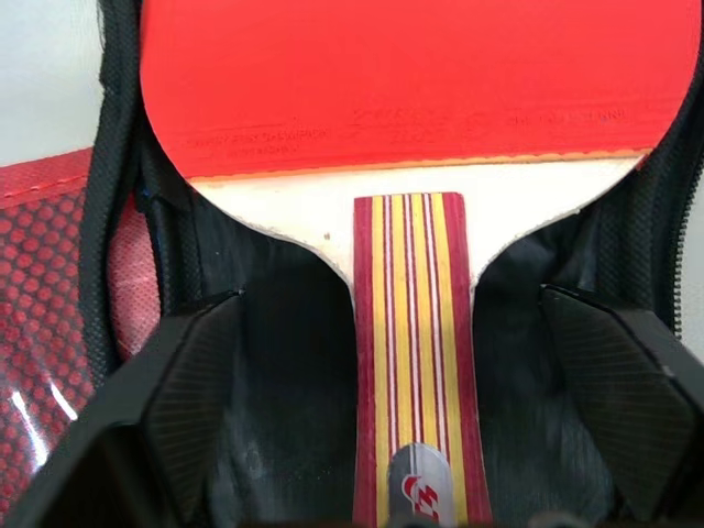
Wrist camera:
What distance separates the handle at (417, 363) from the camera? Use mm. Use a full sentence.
The distance between the lens and the handle at (417, 363) is 87mm.

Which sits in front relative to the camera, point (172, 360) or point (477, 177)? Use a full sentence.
Comparing how far point (172, 360) and point (477, 177) are from the camera, the nearer is point (172, 360).

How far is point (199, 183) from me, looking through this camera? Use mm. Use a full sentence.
Seen from the camera, point (199, 183) lies at a depth of 106mm.

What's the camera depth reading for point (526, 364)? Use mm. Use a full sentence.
The z-distance from the camera to point (526, 364) is 107mm.

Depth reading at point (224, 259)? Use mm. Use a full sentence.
The camera is separated from point (224, 259) by 119mm.

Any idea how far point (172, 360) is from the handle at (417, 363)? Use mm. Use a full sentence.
The real-world distance between point (172, 360) and the handle at (417, 363) is approximately 46mm.

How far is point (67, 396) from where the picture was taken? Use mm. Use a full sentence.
Looking through the camera, point (67, 396) is about 113mm away.

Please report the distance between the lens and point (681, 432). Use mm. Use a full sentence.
The range from the camera to point (681, 432) is 61mm.

